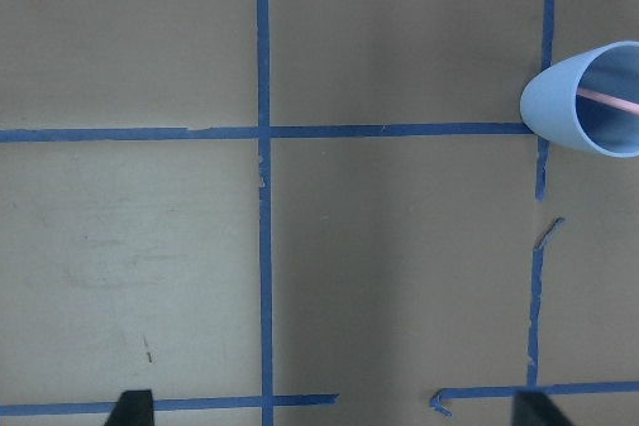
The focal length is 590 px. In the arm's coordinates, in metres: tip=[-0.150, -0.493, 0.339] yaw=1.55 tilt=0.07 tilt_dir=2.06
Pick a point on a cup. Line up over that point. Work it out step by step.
Cup: pixel (629, 71)
Going straight down, the gripper lands at: (277, 229)
Gap right in the picture: about 0.262 m
Gap up in the picture: about 0.121 m
Picture right, in the arm's axes = (cos(yaw), sin(yaw)) = (cos(1.55), sin(1.55)) = (0.021, 1.000)
Picture up, in the arm's axes = (-sin(yaw), cos(yaw)) = (-1.000, 0.021)
Move = gap right * picture right + gap up * picture up = 0.262 * (0.021, 1.000) + 0.121 * (-1.000, 0.021) = (-0.115, 0.265) m
Goal = tip + move = (-0.150, -0.493) + (-0.115, 0.265) = (-0.265, -0.228) m
Length of the move = sqrt((-0.115)^2 + 0.265^2) = 0.289 m
Lined up to begin with (within 0.02 m)? 0.289 >= 0.02, so no
